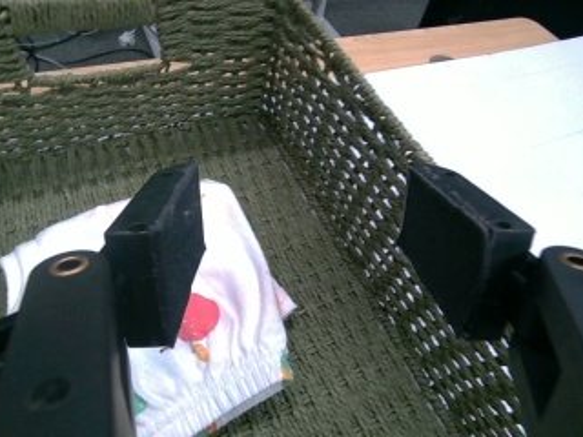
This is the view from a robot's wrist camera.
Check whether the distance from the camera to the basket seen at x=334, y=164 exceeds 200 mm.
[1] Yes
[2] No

[1]

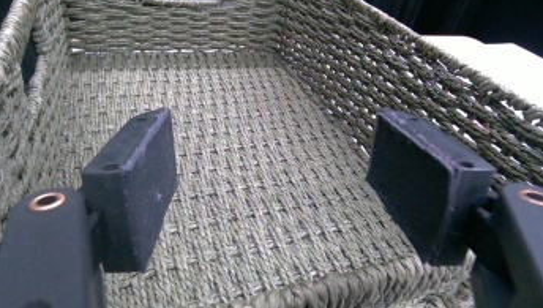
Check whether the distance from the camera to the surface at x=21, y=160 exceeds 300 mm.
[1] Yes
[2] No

[2]

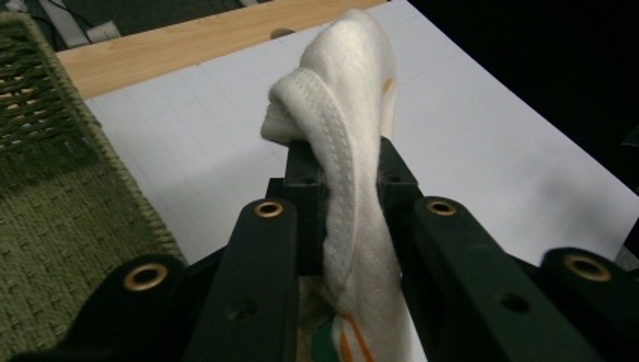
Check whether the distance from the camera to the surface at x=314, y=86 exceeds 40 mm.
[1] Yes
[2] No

[1]

